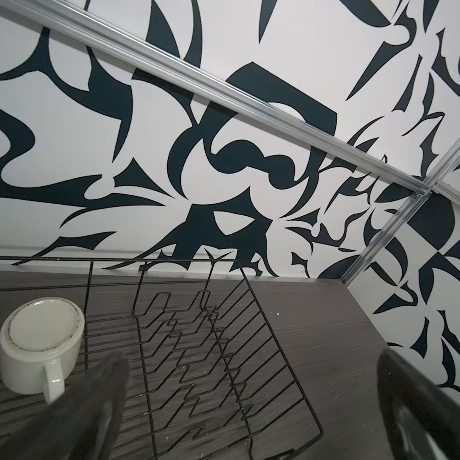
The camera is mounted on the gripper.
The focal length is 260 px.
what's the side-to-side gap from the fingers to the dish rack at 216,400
Best guess: 5.5 centimeters left.
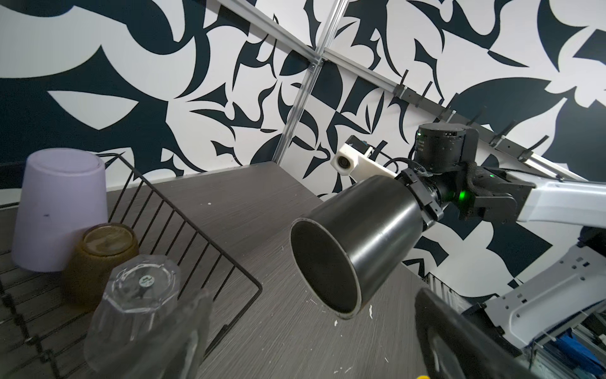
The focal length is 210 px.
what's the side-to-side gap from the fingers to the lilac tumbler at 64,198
Best guess: 27.8 centimeters left.
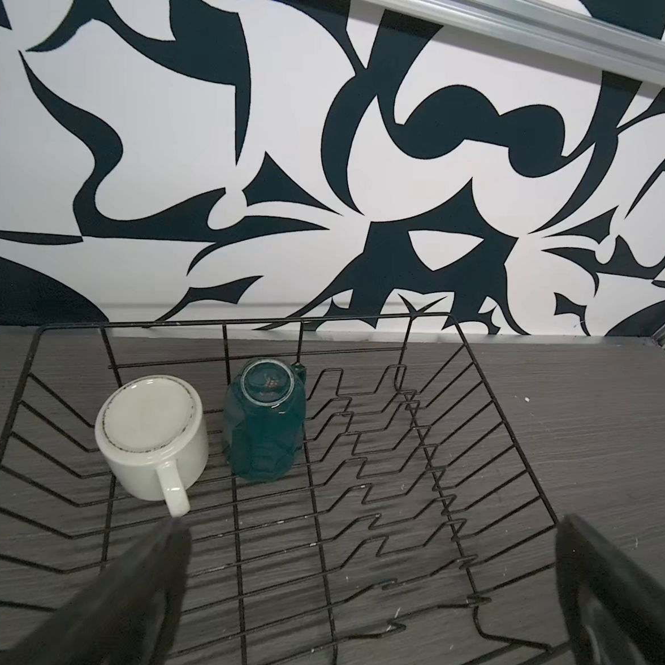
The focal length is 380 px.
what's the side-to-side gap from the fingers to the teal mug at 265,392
Best guess: 8.6 centimeters left.
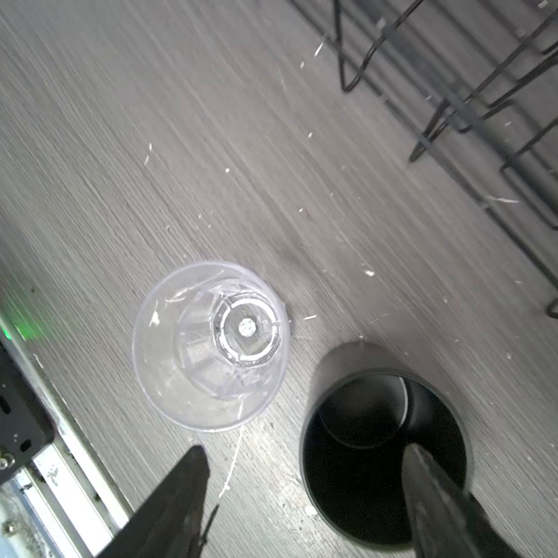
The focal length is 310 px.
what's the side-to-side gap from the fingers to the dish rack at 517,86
Best guess: 15.0 centimeters right.
